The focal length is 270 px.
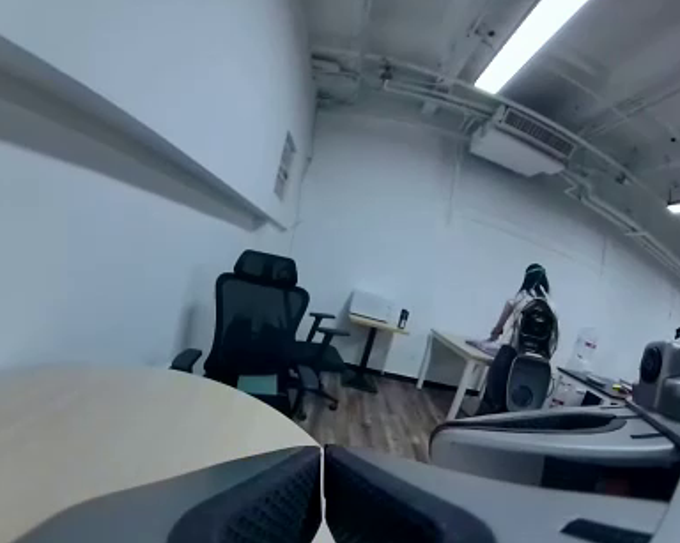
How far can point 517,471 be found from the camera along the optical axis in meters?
0.079

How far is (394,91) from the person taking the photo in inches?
103.62

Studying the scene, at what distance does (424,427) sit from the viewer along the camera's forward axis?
214.2 cm

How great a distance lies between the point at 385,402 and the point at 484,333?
1.642 metres

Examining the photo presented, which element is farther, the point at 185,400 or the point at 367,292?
the point at 367,292

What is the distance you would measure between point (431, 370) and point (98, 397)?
10.870 feet

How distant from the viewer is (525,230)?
323.7 centimetres

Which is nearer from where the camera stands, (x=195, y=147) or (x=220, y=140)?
(x=195, y=147)

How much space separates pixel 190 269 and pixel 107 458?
1.230m

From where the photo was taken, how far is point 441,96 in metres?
2.541

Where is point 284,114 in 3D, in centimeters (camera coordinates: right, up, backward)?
(-42.6, 127.7, -202.4)

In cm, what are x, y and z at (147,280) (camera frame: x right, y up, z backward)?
(-86.4, -1.4, -104.9)

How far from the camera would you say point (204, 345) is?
172.0cm

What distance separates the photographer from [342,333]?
6.284ft

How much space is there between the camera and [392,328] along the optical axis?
2649 mm

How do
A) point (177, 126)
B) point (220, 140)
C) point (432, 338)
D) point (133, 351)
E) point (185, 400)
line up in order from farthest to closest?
point (432, 338) → point (220, 140) → point (133, 351) → point (177, 126) → point (185, 400)

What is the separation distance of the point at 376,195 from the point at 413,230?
1.990 ft
